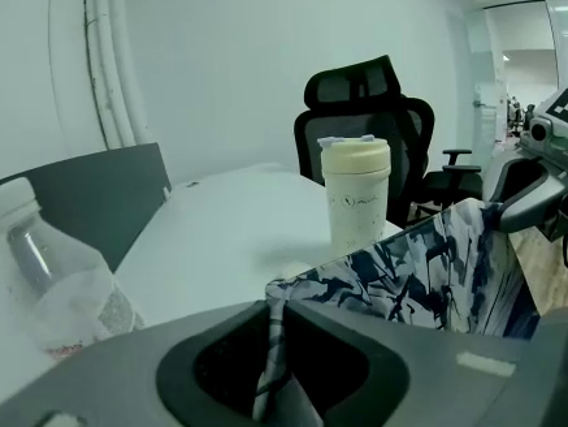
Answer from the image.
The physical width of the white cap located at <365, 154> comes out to 4.3 centimeters.
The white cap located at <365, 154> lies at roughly 22.0 centimeters from the camera.
